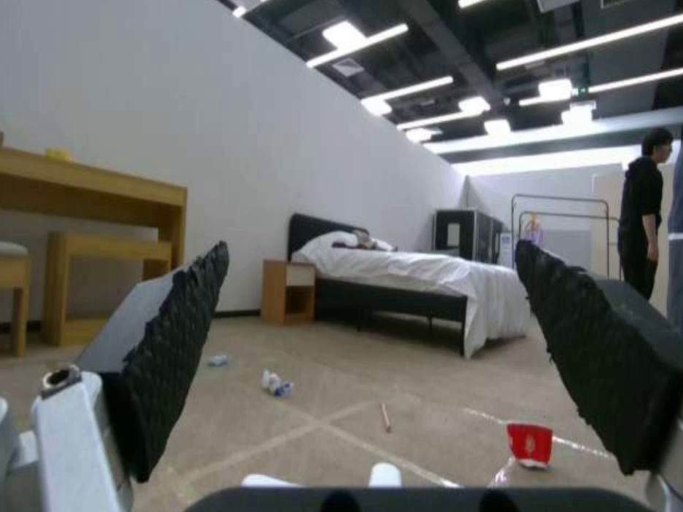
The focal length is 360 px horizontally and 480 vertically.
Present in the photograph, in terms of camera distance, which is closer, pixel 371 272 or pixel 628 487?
pixel 628 487

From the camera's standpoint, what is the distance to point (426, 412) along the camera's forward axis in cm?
145.2

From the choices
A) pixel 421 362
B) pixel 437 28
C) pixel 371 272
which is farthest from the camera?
pixel 437 28

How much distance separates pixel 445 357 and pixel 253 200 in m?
2.041

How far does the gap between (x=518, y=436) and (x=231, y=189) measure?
2.736 meters

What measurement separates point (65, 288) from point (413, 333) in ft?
8.313

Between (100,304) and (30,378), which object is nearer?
(30,378)

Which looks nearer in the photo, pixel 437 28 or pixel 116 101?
pixel 116 101

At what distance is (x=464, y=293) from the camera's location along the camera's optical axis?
248.2 cm

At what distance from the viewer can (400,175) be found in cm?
538.0

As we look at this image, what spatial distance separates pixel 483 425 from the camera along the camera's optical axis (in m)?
1.370

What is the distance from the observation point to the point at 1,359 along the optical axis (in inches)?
65.62

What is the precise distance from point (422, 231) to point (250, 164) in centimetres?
344.3

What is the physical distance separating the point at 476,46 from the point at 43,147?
20.825 ft

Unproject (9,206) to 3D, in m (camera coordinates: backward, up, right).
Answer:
(-2.061, 0.214, -1.914)

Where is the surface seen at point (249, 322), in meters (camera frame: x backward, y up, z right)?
(-3.114, -0.432, -0.803)

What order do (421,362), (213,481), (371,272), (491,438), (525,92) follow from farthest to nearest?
(525,92), (371,272), (421,362), (491,438), (213,481)

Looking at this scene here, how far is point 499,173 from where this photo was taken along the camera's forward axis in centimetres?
701.9

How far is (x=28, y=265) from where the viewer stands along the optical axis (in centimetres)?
170.3

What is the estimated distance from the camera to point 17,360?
166.0 cm

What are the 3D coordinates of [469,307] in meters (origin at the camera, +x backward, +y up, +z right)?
(-2.443, -0.267, 0.890)

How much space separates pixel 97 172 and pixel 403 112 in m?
7.488

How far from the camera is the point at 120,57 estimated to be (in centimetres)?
249.6
